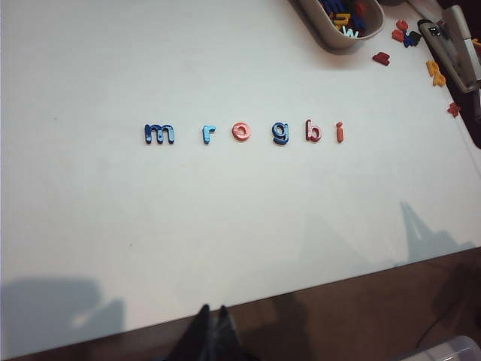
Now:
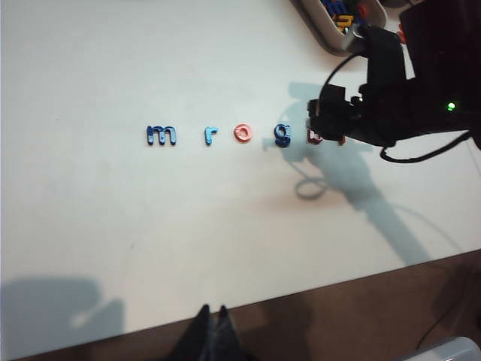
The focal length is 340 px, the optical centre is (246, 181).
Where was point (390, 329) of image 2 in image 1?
[390, 328]
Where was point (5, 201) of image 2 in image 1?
[4, 200]
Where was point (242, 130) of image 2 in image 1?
[240, 128]
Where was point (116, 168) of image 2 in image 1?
[114, 167]
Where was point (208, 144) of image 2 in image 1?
[206, 143]
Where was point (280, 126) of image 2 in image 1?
[278, 125]
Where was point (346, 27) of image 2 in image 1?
[343, 25]
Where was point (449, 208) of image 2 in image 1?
[448, 206]
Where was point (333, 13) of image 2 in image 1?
[330, 12]
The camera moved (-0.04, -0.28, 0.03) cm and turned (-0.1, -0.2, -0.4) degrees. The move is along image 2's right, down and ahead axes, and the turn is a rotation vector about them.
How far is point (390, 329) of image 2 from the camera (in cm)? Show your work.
In image 1: (390, 328)
Lens distortion: small
With the camera's turn undone = (390, 328) rotated by (0.1, 0.2, 0.4) degrees = (390, 329)
Parallax in x = 390 − 390 = 0 px, too small to triangulate
Depth ≈ 124.5 cm
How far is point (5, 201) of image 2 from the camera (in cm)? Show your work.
In image 1: (4, 200)
Lens distortion: small
With the camera's turn undone = (4, 200) rotated by (0.1, 0.2, 0.4) degrees = (6, 198)
Parallax in y = 198 − 201 = -3 px, too small to triangulate
Depth ≈ 34.2 cm
